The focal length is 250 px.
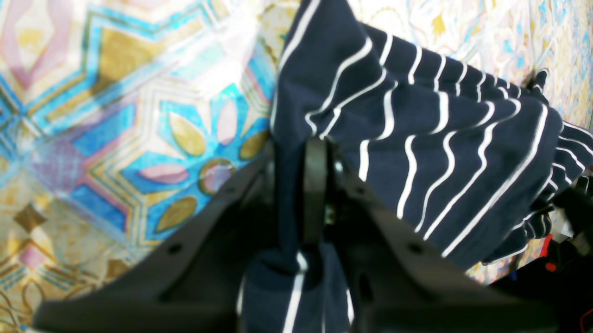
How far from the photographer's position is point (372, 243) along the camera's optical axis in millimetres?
71

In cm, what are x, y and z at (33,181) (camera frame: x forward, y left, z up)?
(7.8, 8.4, -0.4)

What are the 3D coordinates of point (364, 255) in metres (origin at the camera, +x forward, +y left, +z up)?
(0.077, -0.019, -0.026)

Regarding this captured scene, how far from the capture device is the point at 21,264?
0.082 meters

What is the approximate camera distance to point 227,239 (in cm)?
7.7

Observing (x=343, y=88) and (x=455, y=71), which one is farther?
(x=455, y=71)

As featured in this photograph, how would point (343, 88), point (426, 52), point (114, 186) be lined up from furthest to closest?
point (426, 52), point (343, 88), point (114, 186)

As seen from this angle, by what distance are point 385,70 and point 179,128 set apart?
10.8 centimetres

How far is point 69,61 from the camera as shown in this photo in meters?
0.076

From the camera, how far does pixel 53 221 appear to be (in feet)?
0.272

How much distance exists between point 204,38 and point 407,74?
11.3cm

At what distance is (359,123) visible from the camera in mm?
134

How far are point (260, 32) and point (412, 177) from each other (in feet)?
0.405

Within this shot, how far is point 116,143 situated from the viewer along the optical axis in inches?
3.45

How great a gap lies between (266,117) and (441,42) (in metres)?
0.138

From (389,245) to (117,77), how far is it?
99 mm

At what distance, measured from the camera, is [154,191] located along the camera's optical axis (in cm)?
9.8

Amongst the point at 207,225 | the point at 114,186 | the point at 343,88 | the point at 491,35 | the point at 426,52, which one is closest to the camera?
the point at 207,225

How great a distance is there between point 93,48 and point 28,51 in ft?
0.052

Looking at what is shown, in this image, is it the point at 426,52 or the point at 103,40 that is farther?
the point at 426,52

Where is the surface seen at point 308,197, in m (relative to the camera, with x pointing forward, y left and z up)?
(0.096, -0.003, -0.011)

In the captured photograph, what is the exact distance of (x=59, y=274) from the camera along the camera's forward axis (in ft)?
0.290

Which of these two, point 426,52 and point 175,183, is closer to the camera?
point 175,183
